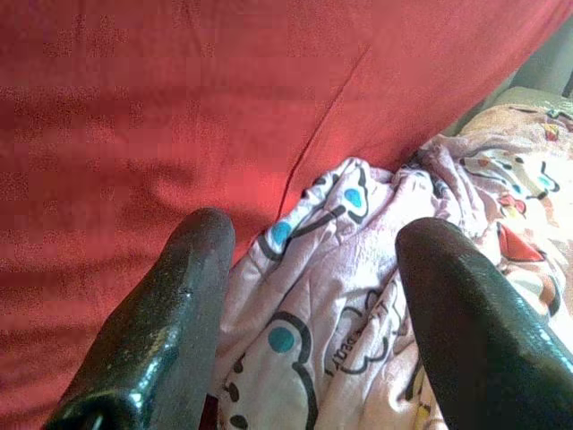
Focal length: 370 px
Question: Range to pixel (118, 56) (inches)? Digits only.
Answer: 3.8

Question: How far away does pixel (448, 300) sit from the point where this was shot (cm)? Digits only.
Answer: 7.3

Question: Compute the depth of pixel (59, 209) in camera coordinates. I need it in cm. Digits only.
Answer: 11.5

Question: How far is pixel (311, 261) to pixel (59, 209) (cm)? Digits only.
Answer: 27.5

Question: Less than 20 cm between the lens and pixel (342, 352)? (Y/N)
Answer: N

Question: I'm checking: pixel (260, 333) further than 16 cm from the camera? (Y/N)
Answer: Y

